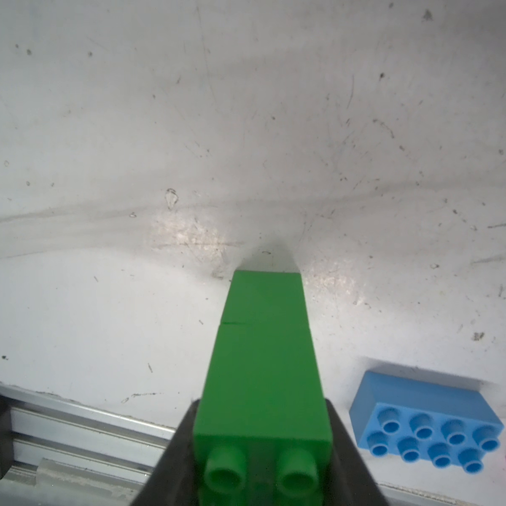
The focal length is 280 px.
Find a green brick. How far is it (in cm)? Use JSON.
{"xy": [262, 429], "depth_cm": 6.5}
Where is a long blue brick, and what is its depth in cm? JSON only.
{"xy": [414, 420], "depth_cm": 13.6}
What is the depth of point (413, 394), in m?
0.142
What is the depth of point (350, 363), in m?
0.150
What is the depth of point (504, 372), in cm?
14.7
